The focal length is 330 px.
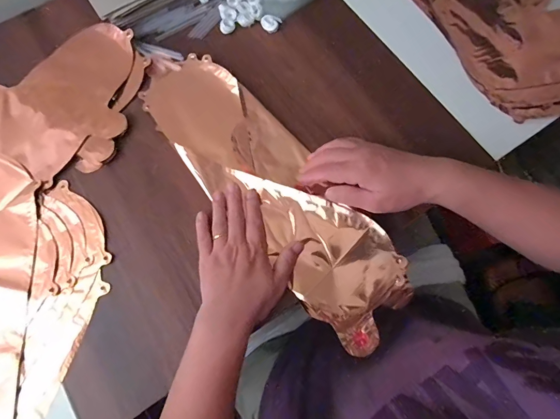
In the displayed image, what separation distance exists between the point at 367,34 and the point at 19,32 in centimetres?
50.9

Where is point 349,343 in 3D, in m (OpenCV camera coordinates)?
(0.076, 0.145, 0.355)

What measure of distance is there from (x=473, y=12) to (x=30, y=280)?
689 mm

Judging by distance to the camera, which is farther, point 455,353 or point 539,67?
point 539,67

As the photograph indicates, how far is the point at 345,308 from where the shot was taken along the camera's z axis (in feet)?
1.186

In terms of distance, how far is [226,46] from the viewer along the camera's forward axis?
1.525 ft

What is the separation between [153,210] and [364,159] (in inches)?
10.04

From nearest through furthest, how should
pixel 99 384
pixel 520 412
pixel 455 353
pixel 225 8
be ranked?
1. pixel 520 412
2. pixel 455 353
3. pixel 99 384
4. pixel 225 8

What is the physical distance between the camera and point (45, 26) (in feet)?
1.574

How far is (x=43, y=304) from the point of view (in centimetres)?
36.8

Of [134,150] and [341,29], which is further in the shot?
[341,29]

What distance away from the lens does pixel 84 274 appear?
37.5cm

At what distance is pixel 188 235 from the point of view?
0.391 meters

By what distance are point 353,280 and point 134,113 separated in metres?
0.350

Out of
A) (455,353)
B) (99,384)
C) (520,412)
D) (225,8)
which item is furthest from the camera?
(225,8)

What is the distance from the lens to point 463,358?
26.4 centimetres

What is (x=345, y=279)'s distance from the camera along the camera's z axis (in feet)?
1.209

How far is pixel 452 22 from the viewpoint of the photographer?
0.474 metres

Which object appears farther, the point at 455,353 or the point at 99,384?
the point at 99,384

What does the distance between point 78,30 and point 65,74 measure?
78 mm

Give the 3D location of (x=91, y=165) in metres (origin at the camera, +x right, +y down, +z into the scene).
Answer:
(-0.235, -0.055, 0.412)

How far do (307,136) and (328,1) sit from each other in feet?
0.745

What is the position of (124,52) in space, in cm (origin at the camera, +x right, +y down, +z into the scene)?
(-21.4, -21.5, 45.0)
